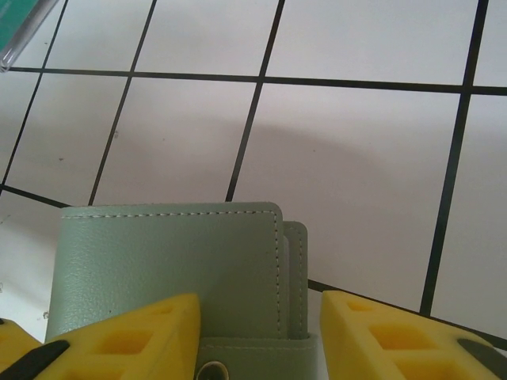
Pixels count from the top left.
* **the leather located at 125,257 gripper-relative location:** left by 3.8cm / up by 1.7cm / forward by 0.3cm
